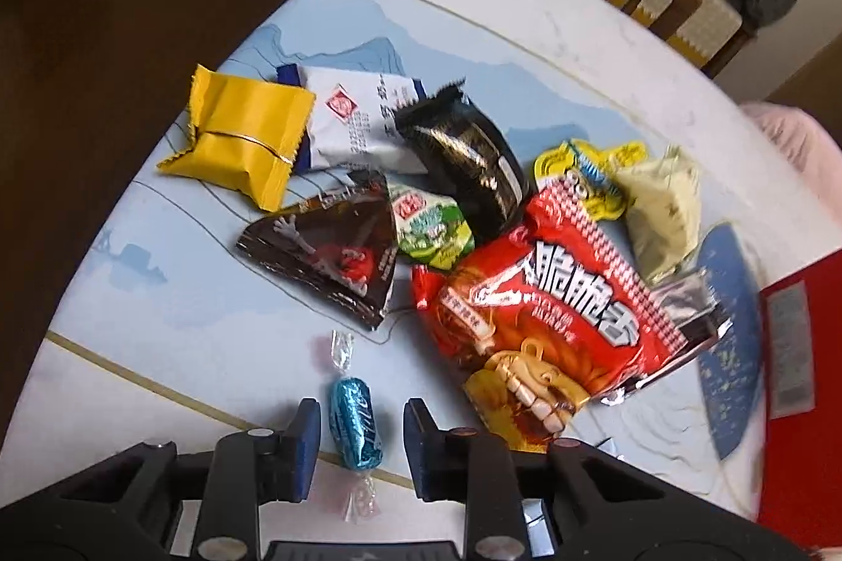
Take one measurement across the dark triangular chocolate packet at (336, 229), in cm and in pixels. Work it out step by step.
Real size ≈ 4.2 cm
Edges: (305, 287), (359, 190)
Apparent size = √((359 - 305)² + (287 - 190)²) = 111 px
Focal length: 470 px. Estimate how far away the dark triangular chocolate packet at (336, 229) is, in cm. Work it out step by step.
Distance from the camera = focal length × real size / apparent size = 470 × 4.2 / 111 = 17.8 cm
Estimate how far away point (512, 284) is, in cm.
17.9
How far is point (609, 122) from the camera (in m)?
0.29
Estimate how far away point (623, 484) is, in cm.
7.6
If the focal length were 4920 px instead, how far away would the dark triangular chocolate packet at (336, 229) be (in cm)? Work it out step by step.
Distance from the camera = focal length × real size / apparent size = 4920 × 4.2 / 111 = 186.2 cm
